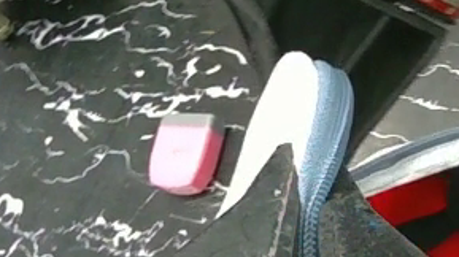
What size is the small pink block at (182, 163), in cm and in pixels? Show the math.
Real size ≈ 5.4 cm
Edges: (176, 194), (193, 115)
Apparent size = √((193 - 176)² + (194 - 115)²) = 81 px
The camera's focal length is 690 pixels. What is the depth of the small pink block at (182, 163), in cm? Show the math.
Distance from the camera = focal length · real size / apparent size = 690 · 5.4 / 81 = 46.0 cm
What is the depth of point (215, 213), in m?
0.450
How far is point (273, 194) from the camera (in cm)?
11.3
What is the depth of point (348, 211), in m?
0.106
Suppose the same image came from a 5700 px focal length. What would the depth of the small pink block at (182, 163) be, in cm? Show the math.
Distance from the camera = focal length · real size / apparent size = 5700 · 5.4 / 81 = 380.0 cm
